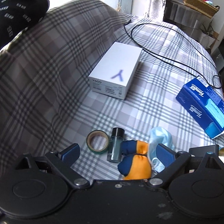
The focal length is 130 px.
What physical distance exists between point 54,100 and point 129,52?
244 millimetres

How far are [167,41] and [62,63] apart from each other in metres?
0.45

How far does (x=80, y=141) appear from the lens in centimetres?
26.5

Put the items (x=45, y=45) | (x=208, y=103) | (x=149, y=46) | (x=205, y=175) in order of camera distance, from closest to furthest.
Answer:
1. (x=205, y=175)
2. (x=45, y=45)
3. (x=208, y=103)
4. (x=149, y=46)

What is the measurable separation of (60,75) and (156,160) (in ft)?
0.83

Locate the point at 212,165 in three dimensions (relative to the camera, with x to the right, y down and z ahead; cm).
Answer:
(7.8, 4.2, 7.2)

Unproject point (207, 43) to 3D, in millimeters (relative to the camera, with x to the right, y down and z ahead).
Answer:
(787, -582, 747)

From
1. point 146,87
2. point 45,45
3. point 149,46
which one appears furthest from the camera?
point 149,46

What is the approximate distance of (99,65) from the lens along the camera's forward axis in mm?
307

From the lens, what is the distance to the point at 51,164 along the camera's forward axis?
78 mm

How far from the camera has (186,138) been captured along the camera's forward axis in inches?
10.44

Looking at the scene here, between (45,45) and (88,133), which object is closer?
(45,45)

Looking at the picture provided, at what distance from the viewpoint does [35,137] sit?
227 mm

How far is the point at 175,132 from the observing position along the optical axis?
27.4 cm

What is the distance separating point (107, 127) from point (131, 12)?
1287 mm

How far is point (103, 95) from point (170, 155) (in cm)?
25.4

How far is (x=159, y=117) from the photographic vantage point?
0.29 m

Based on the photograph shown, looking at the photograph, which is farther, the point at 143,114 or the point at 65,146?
the point at 143,114

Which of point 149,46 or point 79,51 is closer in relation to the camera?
point 79,51

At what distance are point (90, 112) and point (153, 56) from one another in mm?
306

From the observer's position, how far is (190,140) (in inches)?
10.34

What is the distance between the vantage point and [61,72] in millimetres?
256

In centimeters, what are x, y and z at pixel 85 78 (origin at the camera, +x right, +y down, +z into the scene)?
(-6.8, -8.7, 32.3)
